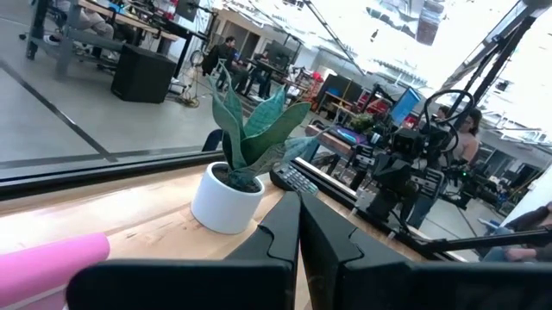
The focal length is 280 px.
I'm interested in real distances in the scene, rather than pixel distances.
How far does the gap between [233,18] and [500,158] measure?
16.938ft

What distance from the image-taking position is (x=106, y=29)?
11.407 ft

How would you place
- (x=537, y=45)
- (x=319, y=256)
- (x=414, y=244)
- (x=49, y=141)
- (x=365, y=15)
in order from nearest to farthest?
(x=319, y=256)
(x=414, y=244)
(x=49, y=141)
(x=537, y=45)
(x=365, y=15)

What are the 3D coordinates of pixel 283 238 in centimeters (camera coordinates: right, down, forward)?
(0.1, 2.0, 6.8)

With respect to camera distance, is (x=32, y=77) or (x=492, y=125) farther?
(x=492, y=125)

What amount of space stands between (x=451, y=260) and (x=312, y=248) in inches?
31.97

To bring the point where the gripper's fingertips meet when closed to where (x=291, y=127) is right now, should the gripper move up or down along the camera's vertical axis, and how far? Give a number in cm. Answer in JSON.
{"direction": "up", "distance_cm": 5.6}

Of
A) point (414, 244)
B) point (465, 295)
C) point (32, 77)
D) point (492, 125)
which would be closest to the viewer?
point (465, 295)

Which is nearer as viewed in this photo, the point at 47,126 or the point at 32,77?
the point at 47,126

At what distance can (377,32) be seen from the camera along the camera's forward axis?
4.83 meters

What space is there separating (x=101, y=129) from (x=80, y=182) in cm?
262.0

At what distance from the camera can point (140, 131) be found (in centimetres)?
293.9

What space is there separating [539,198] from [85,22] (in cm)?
578.2

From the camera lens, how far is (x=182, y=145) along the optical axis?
3114 mm

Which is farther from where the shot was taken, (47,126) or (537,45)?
(537,45)

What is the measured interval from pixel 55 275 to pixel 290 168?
0.61 m

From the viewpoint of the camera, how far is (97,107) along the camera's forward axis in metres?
3.00

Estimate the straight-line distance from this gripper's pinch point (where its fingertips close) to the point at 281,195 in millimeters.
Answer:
560

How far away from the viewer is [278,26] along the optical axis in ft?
17.36

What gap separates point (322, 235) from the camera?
7.2 centimetres

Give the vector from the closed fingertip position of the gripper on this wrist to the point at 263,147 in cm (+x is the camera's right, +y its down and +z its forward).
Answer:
(-3.0, -3.3, 26.5)

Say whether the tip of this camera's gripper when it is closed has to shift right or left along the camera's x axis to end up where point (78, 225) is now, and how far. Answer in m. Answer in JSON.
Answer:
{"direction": "left", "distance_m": 0.239}

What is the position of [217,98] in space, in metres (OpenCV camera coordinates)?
(-0.078, -0.077, 0.362)

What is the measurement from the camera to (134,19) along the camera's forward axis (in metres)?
3.75

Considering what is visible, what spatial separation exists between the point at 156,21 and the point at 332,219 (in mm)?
4949

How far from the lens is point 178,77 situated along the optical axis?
5132mm

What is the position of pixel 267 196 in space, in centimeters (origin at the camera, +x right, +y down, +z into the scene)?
(-2.3, 8.7, 62.5)
